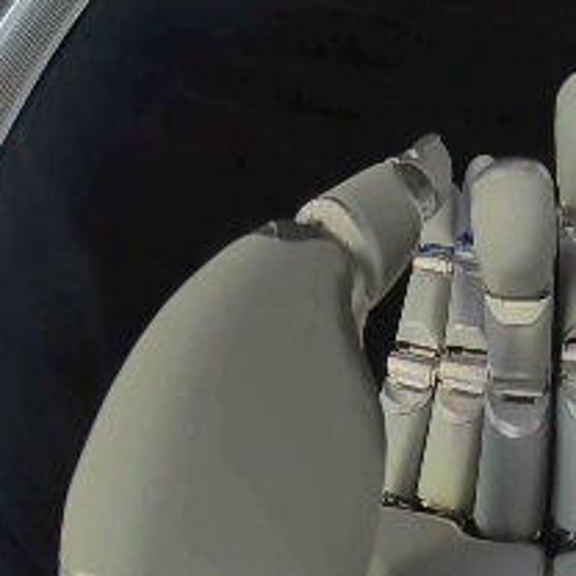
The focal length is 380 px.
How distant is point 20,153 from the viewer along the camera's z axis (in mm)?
1120

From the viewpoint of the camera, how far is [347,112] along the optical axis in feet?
2.348

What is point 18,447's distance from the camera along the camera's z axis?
2.534ft

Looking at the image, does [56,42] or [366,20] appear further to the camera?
[56,42]

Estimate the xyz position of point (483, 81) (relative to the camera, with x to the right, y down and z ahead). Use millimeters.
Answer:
(375, -329, 636)

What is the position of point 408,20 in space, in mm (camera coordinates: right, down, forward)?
(255, -480, 735)

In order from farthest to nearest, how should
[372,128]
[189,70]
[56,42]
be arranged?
[56,42]
[189,70]
[372,128]

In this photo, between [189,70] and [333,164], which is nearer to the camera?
[333,164]

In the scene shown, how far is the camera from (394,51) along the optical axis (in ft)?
2.370

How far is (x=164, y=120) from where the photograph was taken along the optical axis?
887mm

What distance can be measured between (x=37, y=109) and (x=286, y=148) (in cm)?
105.3

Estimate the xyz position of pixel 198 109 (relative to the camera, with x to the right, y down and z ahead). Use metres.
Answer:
(-0.219, -0.336, 0.857)

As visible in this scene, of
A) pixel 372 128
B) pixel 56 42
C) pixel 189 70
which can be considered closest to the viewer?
pixel 372 128

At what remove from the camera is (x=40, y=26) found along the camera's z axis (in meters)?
1.212

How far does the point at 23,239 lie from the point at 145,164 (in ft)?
1.500

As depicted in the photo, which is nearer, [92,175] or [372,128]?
[372,128]

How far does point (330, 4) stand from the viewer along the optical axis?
2.699 ft

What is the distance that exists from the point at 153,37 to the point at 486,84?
0.936 meters

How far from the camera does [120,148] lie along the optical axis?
36.08 inches

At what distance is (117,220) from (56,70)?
0.802 metres

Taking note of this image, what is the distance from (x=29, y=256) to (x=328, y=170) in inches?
33.02

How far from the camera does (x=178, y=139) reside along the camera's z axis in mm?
848

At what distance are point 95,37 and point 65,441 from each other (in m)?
1.091
